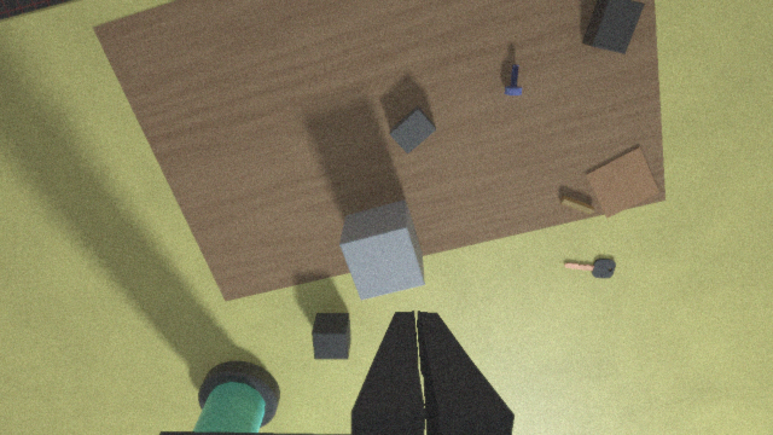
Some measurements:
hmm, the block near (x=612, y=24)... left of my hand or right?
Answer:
right
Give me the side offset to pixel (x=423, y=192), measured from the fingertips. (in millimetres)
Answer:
right: 24
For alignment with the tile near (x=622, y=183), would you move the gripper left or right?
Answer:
right
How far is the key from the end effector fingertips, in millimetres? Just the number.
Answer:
403
